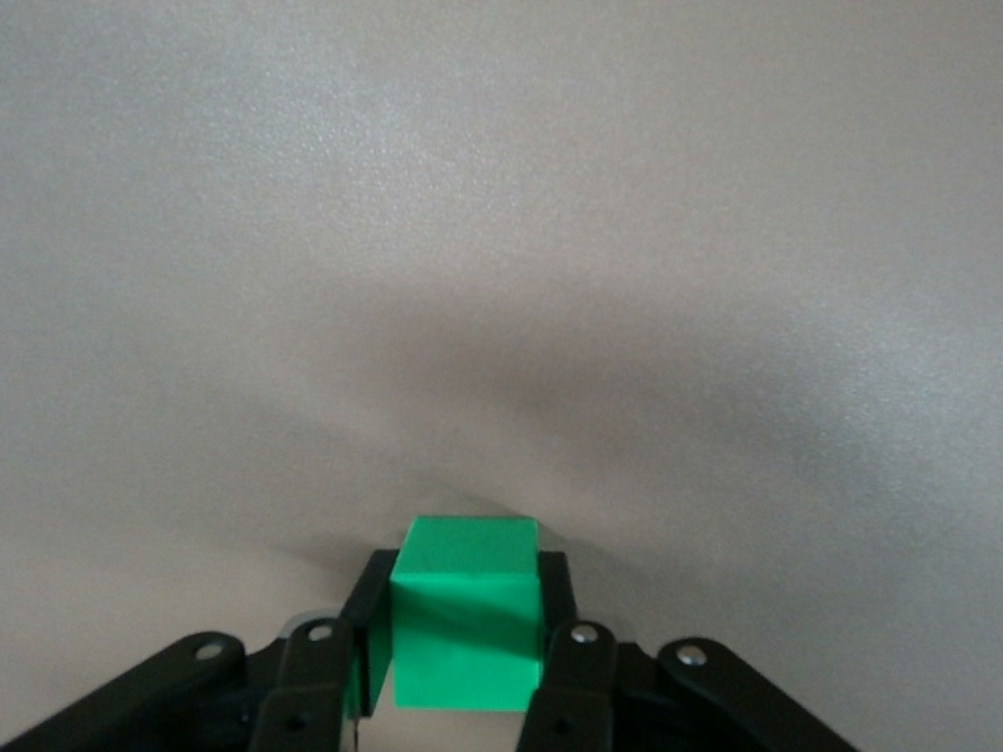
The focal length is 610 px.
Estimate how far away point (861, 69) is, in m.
0.131
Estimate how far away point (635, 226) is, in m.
0.140
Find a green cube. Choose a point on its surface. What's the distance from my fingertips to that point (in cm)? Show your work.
Where the fingertips would meet: at (468, 612), depth ≈ 16.4 cm
Green cube: at (463, 635), depth ≈ 13.7 cm
Ahead = object depth − fingertip depth = 13.7 − 16.4 = -2.7 cm
Right of the fingertips ≈ 0.1 cm
Down from the fingertips ≈ -0.5 cm
Straight-line distance = √(ahead² + right² + down²) = √((-2.7)² + 0.1² + (-0.5)²) = 2.7 cm
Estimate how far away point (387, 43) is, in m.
0.136
